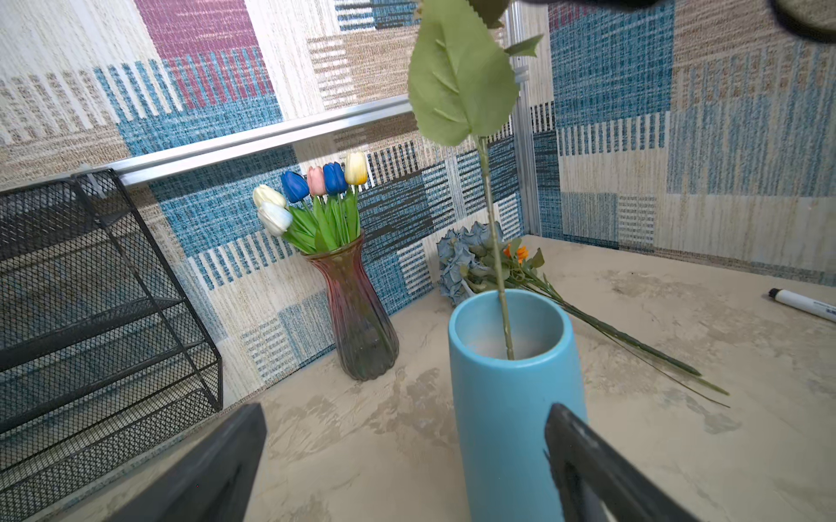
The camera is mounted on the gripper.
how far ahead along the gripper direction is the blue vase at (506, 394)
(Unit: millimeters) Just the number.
42
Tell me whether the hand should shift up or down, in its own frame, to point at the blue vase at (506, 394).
down
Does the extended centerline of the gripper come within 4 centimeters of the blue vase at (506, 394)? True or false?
False
